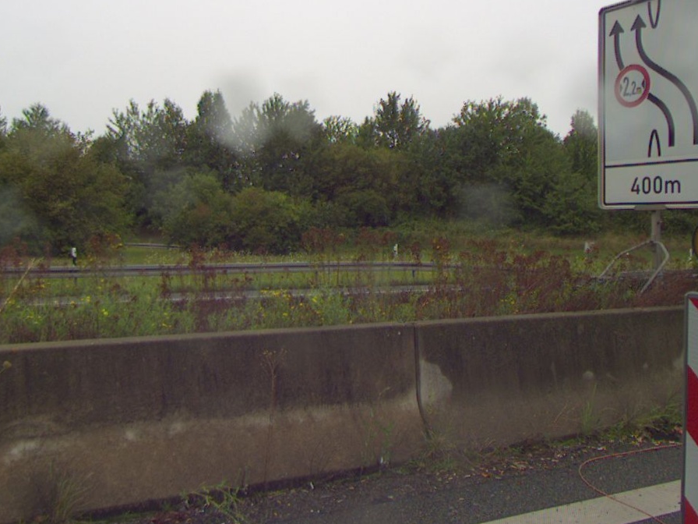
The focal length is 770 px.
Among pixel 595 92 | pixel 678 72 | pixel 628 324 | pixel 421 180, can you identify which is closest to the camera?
pixel 628 324

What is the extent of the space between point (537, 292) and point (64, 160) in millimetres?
31914

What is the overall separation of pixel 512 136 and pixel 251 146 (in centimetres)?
2178

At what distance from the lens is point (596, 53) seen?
322 inches

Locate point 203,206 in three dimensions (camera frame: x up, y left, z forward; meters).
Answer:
(2.82, 7.67, 39.77)

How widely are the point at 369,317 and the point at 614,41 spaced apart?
4734 mm

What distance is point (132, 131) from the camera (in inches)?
2564

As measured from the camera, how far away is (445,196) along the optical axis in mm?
63979

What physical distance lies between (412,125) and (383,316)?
213 ft

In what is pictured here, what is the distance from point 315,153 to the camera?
63134 millimetres

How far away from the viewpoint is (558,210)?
59.9 meters

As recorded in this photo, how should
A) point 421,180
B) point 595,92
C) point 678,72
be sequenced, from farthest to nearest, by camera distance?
point 421,180, point 595,92, point 678,72

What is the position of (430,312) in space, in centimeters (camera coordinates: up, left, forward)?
(-34, -58, 569)

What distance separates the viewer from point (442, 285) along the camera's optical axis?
220 inches

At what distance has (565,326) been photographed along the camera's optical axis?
5.66 metres

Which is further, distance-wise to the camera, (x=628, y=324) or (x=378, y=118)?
(x=378, y=118)

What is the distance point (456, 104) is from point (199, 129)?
883 inches

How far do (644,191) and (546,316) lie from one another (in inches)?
113

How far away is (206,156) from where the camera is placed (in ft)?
209

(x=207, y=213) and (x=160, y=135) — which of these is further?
(x=160, y=135)

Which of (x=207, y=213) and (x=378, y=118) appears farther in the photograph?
(x=378, y=118)

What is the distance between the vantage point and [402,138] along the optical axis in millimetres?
68262

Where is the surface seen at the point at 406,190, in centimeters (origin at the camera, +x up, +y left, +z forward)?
(564, -461, 6315)
